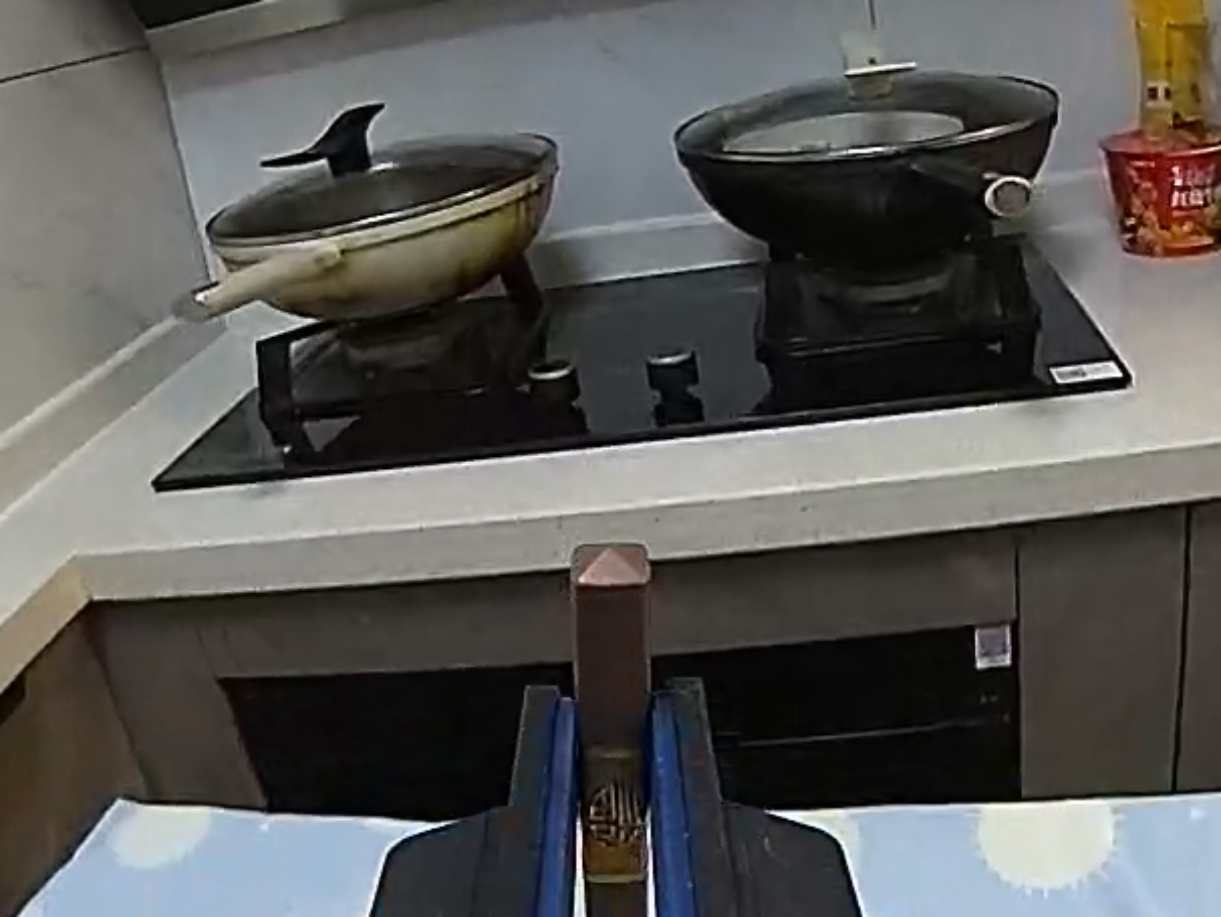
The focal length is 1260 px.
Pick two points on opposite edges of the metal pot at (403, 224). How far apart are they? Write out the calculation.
True span ≈ 28.7 cm
Edges: (221, 209), (543, 219)
Span in pixels = √((543 - 221)² + (219 - 209)²) = 322 px
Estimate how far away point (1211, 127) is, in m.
1.108
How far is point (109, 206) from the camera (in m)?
1.214
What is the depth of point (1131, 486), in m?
0.747
